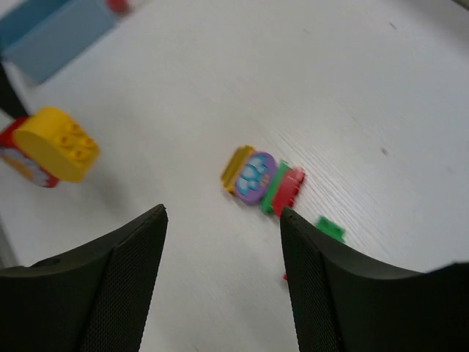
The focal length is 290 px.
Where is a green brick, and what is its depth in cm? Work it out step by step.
Pixel: (266, 207)
Edge pixels: (264, 212), (284, 161)
Size in the image = sqrt((284 - 264)^2 + (212 - 161)^2) = 55 px
Real size: about 6.4 cm
Distance from the camera = focal length * real size / size in the image = 290 * 6.4 / 55 = 33.7 cm
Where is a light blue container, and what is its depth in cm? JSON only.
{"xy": [45, 33], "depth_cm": 42.5}
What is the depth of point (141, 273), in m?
0.11
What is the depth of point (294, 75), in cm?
39.8
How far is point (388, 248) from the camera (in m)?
0.32
